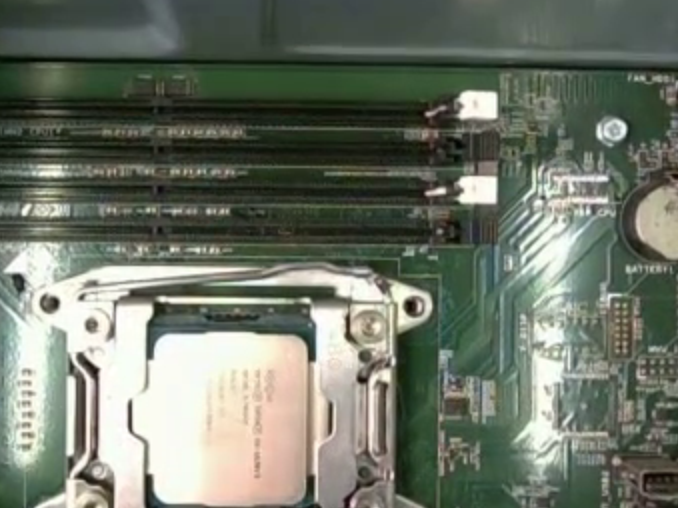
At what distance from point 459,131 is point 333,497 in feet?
0.316

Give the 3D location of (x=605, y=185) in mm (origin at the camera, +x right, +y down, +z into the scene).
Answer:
(70, -18, 214)

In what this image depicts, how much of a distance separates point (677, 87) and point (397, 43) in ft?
0.257

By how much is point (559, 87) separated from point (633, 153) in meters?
0.026

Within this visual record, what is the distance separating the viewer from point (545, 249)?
0.696 ft

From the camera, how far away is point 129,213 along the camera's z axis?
200 mm

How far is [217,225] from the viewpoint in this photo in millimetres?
202

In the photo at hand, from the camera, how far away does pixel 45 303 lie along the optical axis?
200mm

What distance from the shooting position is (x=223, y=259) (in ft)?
0.670

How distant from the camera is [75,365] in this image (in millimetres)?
196

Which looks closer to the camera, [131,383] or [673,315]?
[131,383]

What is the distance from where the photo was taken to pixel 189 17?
0.567 feet

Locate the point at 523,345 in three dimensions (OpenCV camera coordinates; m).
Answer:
(0.048, 0.024, 0.212)

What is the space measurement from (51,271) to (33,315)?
12 millimetres

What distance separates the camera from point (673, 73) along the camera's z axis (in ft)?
0.711

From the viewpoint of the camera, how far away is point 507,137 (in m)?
0.211

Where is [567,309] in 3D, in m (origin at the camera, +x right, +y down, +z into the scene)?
(0.059, 0.014, 0.213)

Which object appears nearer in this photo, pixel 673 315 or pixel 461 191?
pixel 461 191

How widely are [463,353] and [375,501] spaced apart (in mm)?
44

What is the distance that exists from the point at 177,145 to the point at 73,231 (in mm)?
35
